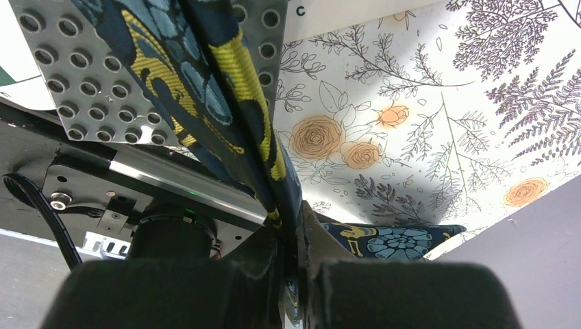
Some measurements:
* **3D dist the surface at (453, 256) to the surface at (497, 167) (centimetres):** 14.0
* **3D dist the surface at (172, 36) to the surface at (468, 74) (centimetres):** 19.0
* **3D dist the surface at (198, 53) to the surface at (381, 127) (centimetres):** 16.8
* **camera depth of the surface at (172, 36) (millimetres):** 67
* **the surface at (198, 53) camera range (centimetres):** 6.9
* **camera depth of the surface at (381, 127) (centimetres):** 21.4
